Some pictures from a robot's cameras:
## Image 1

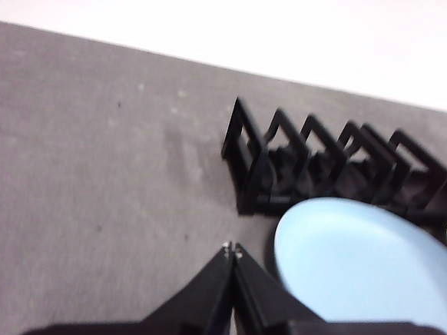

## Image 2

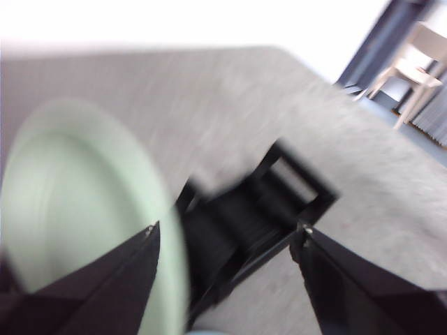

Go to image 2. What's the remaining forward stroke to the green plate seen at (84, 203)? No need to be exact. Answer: 0.10 m
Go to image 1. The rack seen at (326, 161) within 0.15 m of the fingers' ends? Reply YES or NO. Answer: NO
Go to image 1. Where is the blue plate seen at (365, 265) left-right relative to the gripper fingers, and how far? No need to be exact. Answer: right by 0.13 m
